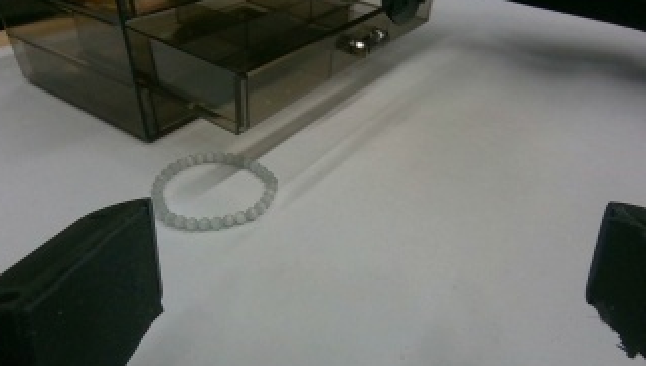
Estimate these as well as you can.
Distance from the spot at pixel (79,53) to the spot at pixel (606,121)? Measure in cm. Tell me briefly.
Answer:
Best guess: 36.5 cm.
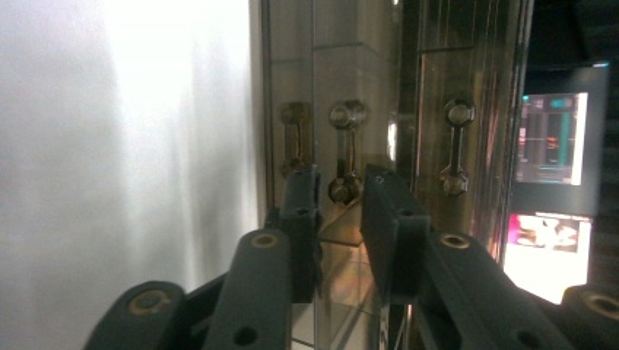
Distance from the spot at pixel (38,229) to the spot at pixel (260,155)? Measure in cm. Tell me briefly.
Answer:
Best guess: 8.8 cm.
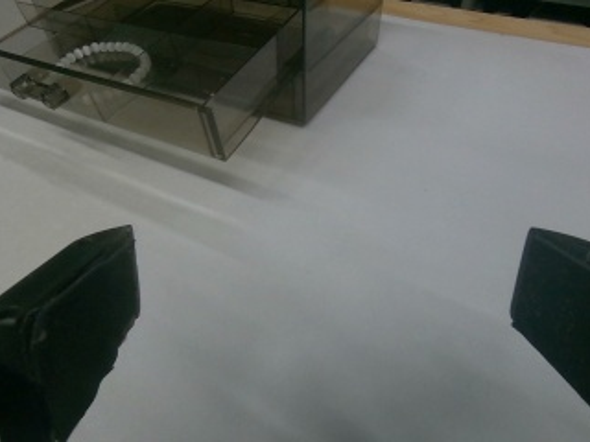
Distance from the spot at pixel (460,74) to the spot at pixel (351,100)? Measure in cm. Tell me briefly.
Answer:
Best guess: 8.7 cm.
